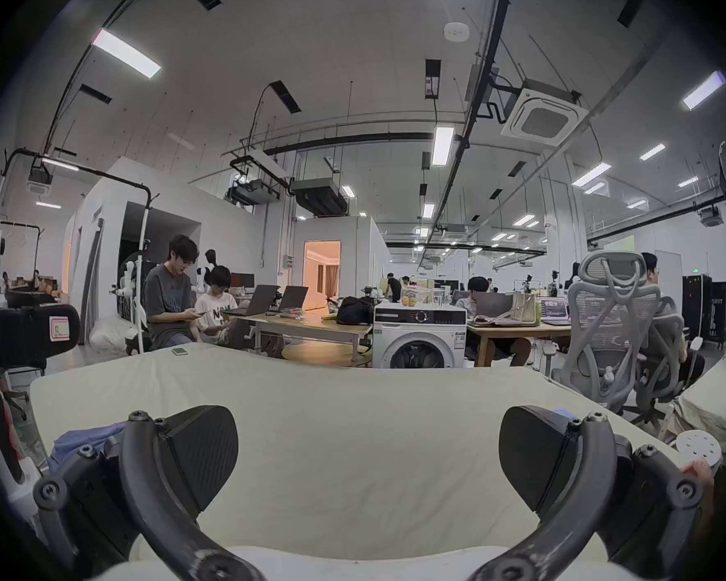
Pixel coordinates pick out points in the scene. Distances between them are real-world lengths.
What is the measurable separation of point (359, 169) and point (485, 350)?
695.7cm

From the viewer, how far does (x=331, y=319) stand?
1555 millimetres

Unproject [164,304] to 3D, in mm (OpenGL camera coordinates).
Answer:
(-1390, -91, -1248)

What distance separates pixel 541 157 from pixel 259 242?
8.539m

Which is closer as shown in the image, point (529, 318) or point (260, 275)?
point (529, 318)

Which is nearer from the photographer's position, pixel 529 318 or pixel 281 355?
pixel 529 318

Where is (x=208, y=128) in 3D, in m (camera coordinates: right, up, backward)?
(-4.242, 4.431, -4.471)

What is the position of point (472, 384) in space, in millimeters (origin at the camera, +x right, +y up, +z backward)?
(454, -391, -852)

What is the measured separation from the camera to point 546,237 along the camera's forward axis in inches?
205.85

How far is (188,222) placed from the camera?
13.346 ft

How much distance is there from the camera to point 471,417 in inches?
23.16

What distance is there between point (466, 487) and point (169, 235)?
5998 mm

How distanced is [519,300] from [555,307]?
1.800 feet

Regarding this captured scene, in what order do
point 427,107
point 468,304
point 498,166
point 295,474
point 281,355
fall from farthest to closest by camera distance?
1. point 498,166
2. point 427,107
3. point 468,304
4. point 281,355
5. point 295,474

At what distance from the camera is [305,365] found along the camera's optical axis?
110.5 cm

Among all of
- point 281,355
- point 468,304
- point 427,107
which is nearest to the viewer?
point 281,355

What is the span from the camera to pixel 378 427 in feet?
1.860

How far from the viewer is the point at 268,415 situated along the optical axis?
576 mm

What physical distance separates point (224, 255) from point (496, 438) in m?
5.951

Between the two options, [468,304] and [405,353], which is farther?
[468,304]

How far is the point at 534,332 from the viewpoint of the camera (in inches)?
47.82

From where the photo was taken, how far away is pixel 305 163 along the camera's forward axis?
6.159 m

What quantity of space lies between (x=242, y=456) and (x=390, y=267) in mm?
7731
